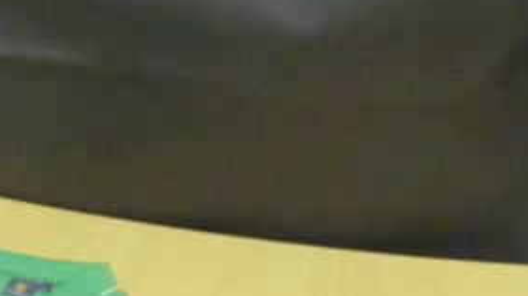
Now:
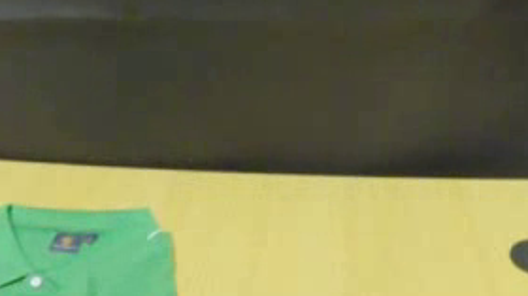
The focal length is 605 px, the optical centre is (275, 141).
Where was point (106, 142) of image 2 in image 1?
[75, 185]
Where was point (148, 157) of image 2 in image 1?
[116, 205]
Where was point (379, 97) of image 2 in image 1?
[358, 167]
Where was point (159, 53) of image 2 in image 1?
[134, 103]
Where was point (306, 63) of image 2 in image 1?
[284, 126]
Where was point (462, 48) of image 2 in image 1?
[450, 123]
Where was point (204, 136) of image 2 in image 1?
[174, 190]
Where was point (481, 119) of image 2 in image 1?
[463, 197]
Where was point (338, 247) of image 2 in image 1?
out of view
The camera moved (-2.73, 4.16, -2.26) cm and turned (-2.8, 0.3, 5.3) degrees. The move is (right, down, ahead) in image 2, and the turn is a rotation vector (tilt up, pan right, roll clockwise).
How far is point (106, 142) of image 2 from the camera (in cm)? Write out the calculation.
Match in image 1: (75, 185)
Lens distortion: too large to triangulate
Depth ~ 63.8 cm
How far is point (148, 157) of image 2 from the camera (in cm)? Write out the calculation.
Match in image 1: (116, 205)
Lens distortion: too large to triangulate
Depth ~ 64.2 cm
